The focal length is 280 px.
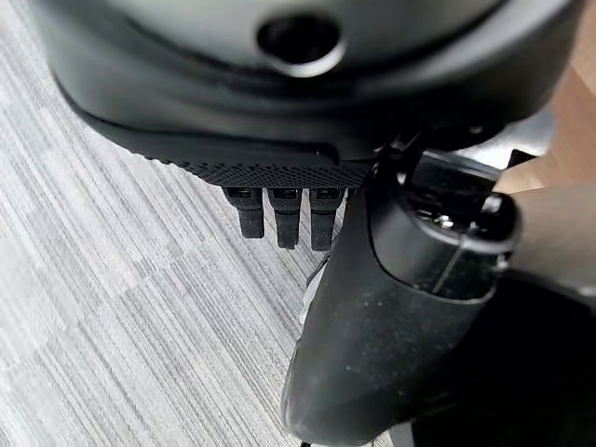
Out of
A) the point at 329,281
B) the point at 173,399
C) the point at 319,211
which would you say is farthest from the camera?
the point at 173,399

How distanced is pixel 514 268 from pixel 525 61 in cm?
3.9

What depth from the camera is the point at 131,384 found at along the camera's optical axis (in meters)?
0.540

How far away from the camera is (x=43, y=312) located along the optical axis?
1.796ft

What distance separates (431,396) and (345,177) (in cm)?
6.0

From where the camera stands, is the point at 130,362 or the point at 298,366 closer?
the point at 298,366

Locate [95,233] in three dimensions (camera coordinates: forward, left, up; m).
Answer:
(0.571, 0.435, 0.003)

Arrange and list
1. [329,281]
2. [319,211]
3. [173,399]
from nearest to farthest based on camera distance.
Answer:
[329,281] < [319,211] < [173,399]

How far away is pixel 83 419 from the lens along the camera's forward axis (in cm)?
52.6

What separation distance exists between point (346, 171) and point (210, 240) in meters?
0.553

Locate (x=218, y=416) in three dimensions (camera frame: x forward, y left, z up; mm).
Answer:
(541, 177, -348)

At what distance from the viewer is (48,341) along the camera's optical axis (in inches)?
21.30

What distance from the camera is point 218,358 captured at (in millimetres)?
554

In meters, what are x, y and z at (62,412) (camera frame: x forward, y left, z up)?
(0.526, 0.468, -0.335)

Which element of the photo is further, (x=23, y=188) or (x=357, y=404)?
(x=23, y=188)

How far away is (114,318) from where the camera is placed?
0.552 meters

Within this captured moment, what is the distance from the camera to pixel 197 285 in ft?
1.865

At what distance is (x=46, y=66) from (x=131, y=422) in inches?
30.06

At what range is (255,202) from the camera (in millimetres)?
130

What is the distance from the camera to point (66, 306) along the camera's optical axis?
551 millimetres

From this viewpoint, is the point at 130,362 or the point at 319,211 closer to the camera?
the point at 319,211

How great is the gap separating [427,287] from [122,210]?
26.12 inches

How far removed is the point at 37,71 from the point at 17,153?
188 millimetres
